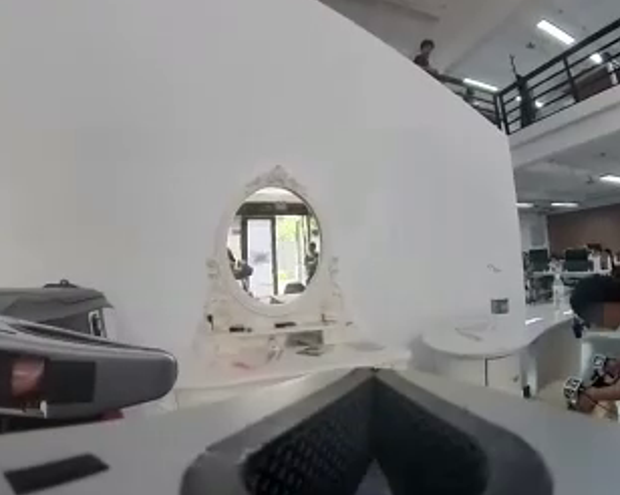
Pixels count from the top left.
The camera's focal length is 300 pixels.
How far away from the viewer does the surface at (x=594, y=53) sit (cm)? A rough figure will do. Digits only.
219

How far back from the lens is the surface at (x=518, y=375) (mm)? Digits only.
1087

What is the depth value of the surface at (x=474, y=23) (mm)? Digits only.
3864

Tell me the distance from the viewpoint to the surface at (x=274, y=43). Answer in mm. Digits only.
1518

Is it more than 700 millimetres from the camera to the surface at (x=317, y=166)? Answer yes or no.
yes

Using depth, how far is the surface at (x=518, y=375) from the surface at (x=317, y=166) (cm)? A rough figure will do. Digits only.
140

